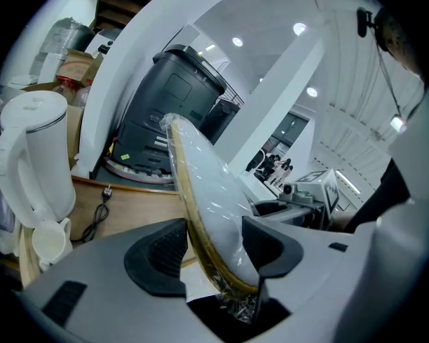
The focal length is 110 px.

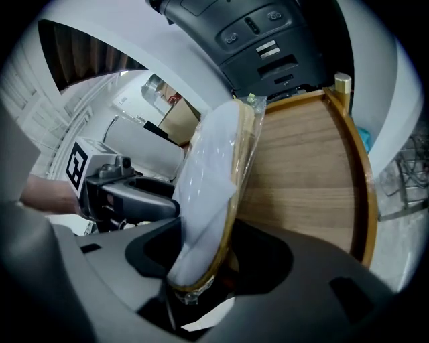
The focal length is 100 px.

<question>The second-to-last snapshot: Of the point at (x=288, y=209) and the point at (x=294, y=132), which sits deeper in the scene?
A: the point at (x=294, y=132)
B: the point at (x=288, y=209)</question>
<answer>A</answer>
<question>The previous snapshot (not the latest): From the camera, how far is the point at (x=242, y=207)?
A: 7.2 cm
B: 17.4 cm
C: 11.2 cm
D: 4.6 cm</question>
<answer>C</answer>
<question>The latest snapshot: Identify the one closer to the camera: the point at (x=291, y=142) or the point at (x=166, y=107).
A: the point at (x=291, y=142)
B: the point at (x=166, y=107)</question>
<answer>A</answer>
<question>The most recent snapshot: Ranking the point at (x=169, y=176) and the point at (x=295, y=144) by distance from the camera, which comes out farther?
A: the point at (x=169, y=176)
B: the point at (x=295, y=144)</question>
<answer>A</answer>
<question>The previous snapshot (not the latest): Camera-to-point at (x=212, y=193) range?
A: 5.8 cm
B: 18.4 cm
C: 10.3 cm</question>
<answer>C</answer>
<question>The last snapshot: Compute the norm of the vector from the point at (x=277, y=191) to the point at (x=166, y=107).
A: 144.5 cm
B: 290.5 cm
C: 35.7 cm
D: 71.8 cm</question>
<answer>A</answer>
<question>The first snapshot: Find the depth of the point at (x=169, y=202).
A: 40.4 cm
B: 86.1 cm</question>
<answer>A</answer>
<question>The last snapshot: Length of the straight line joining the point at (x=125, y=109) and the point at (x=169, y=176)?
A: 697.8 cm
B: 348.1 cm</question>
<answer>B</answer>
